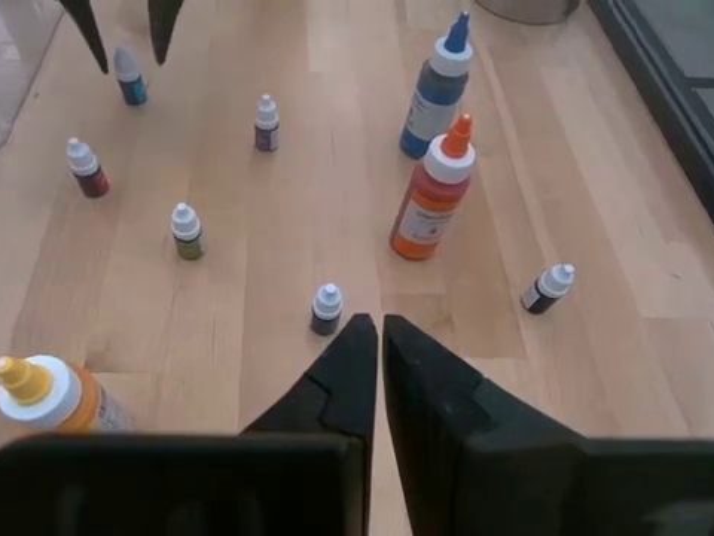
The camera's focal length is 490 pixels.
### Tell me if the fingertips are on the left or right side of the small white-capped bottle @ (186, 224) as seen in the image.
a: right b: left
a

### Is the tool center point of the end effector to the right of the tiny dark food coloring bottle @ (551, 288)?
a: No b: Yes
a

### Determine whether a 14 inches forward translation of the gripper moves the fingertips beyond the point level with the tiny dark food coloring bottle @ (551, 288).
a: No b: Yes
b

